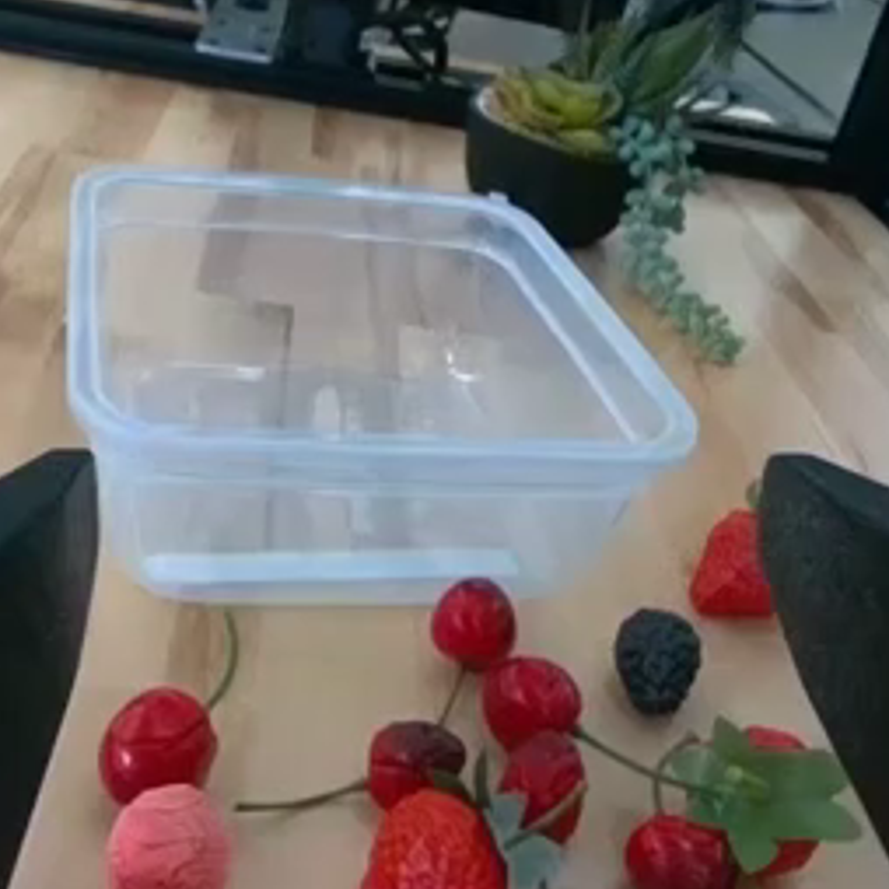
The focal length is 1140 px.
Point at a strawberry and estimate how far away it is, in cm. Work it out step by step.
Position in the image: (729, 593)
Opposite edges: (731, 516), (731, 614)
Span in pixels = 614 - 516 = 98 px
Physical span ≈ 3.1 cm
Depth = focal length × physical span / span in pixels = 1140 × 3.1 / 98 = 36.1 cm
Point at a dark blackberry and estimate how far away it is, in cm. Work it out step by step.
Position in the image: (659, 652)
Opposite edges: (656, 610), (656, 715)
Span in pixels = 715 - 610 = 105 px
Physical span ≈ 2.7 cm
Depth = focal length × physical span / span in pixels = 1140 × 2.7 / 105 = 29.3 cm
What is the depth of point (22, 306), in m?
0.44
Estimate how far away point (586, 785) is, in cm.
26.6
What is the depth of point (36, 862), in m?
0.24
